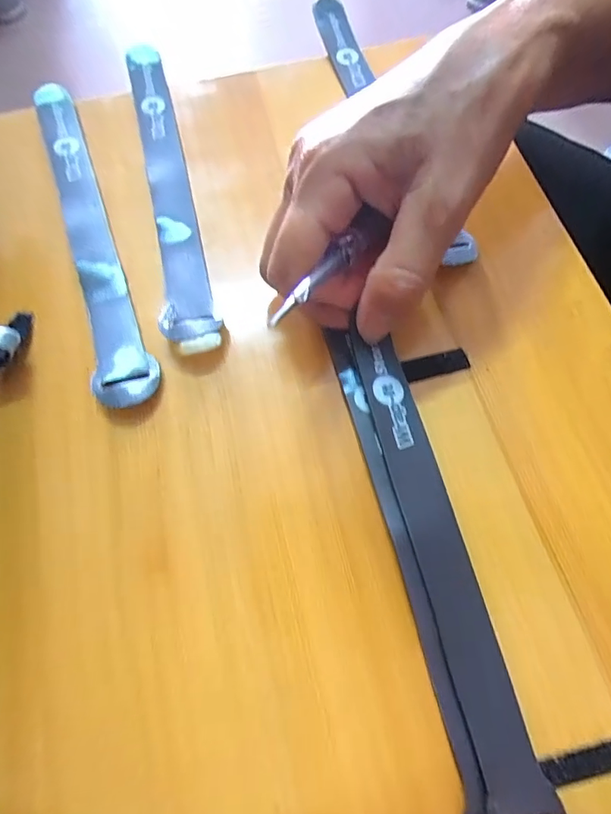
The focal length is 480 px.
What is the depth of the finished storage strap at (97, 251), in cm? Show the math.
Endpoints: (62, 86), (128, 409)
Actual size ≈ 16.0 cm
Size in the image = √((128 − 62)² + (409 − 86)²) = 330 px
Distance from the camera = focal length × actual size / size in the image = 480 × 16.0 / 330 = 23.3 cm
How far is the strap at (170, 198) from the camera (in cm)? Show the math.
Endpoints: (127, 50), (197, 354)
Actual size ≈ 15.6 cm
Size in the image = √((197 − 127)² + (354 − 50)²) = 312 px
Distance from the camera = focal length × actual size / size in the image = 480 × 15.6 / 312 = 24.0 cm
